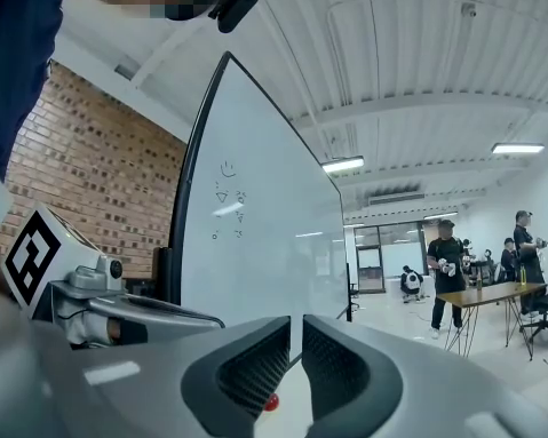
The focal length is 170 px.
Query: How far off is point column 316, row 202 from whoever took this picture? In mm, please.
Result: 782 millimetres
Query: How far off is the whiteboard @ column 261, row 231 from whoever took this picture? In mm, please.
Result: 416 millimetres
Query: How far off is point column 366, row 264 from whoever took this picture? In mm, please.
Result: 3708 millimetres
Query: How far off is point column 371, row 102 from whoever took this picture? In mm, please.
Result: 1395 millimetres
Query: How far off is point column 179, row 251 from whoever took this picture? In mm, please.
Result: 241 millimetres
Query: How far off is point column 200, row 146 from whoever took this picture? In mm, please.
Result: 302 millimetres
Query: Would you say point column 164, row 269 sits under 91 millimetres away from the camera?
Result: no
